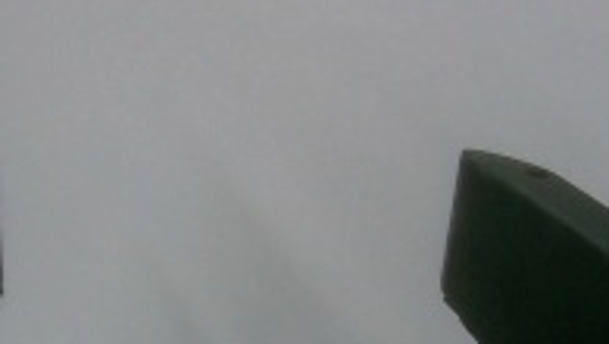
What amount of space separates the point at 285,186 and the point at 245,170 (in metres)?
0.014

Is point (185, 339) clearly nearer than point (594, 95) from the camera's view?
Yes

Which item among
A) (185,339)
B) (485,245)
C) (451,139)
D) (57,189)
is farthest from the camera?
(451,139)

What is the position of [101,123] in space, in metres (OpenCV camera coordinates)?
(-0.069, -0.016, 0.224)

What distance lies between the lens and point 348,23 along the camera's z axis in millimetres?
254

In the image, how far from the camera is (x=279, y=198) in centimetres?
21.4

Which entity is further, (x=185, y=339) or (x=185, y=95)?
(x=185, y=95)

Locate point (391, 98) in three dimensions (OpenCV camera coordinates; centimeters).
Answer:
(2.8, -2.5, 23.7)

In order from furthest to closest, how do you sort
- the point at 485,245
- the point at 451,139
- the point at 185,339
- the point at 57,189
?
the point at 451,139 → the point at 57,189 → the point at 185,339 → the point at 485,245

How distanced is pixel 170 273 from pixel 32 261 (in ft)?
0.140

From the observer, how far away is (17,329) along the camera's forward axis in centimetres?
18.5

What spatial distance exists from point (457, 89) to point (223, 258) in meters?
0.099

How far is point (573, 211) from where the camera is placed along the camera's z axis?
0.090 m

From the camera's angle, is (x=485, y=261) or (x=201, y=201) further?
(x=201, y=201)

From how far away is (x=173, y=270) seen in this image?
0.199 metres

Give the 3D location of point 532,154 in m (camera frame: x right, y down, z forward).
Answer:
(0.068, -0.006, 0.229)

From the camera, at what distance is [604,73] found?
24.8cm

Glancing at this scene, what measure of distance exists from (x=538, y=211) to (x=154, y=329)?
0.127 meters

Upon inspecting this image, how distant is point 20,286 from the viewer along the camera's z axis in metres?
0.192

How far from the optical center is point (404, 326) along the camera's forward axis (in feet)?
0.643

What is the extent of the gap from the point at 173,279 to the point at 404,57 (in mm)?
113

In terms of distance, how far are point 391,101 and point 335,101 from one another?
0.72 inches

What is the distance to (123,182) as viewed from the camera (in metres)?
0.213
